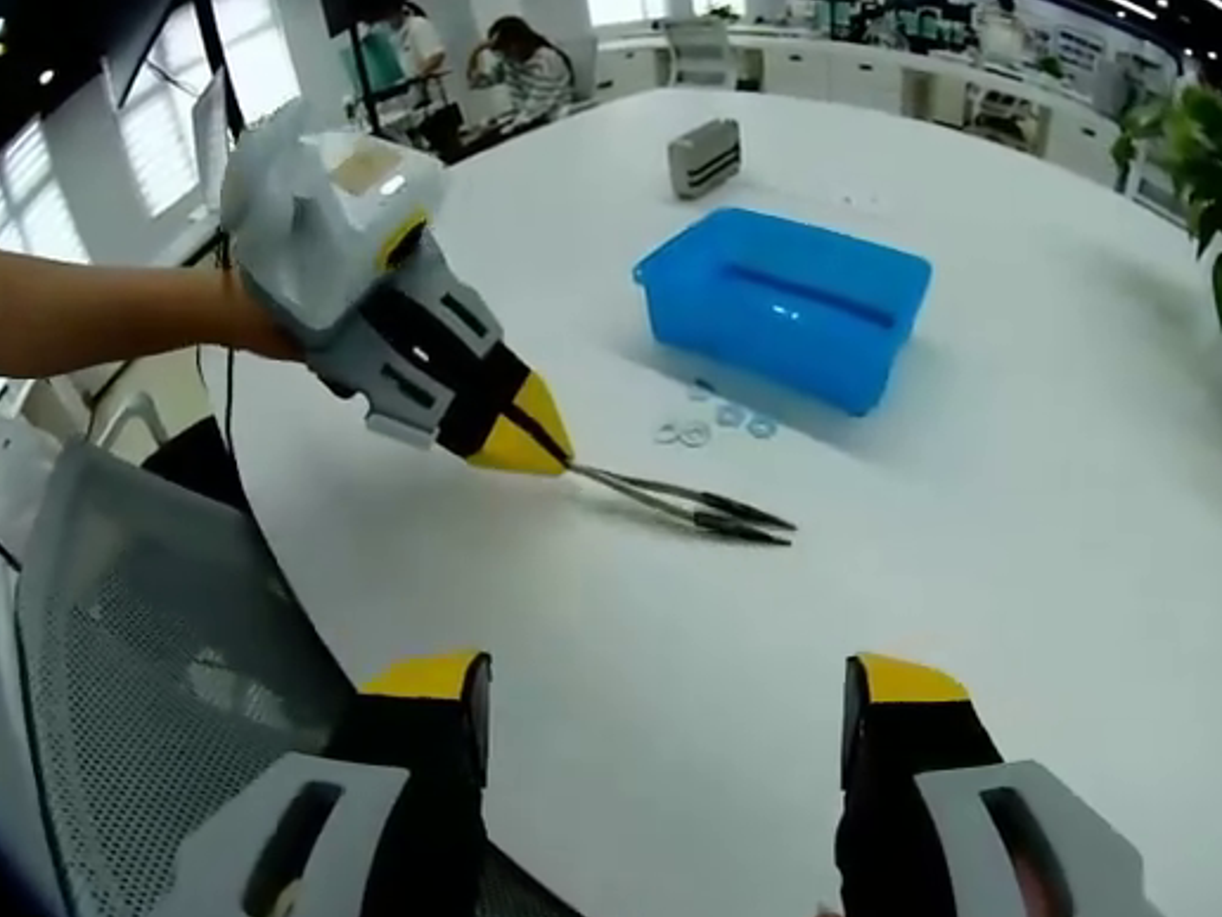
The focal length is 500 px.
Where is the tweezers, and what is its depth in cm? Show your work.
Location: (728, 520)
Endpoints: (599, 485), (790, 532)
Apparent size = √((790 - 599)² + (532 - 485)²) = 197 px
Real size ≈ 9.8 cm
Distance = focal length × real size / apparent size = 500 × 9.8 / 197 = 24.9 cm
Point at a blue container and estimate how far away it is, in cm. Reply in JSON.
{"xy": [858, 290], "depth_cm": 32.5}
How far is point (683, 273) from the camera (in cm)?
33.7
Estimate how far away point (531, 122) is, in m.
1.865
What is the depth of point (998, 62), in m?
2.875
